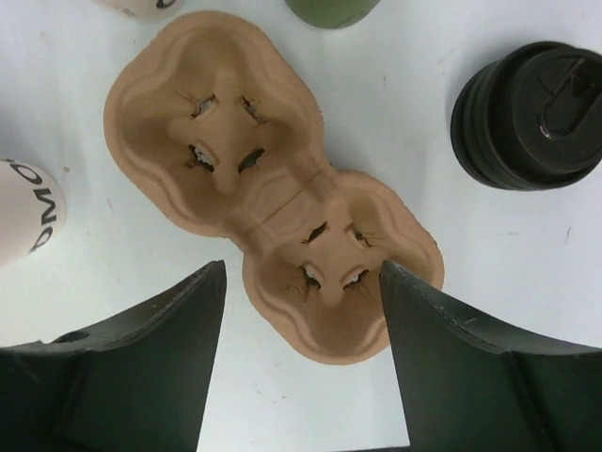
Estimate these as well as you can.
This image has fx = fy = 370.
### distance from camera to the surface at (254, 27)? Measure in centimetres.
approximately 18.6 cm

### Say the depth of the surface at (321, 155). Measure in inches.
approximately 7.9 in

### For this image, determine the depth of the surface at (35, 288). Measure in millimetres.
approximately 272 mm

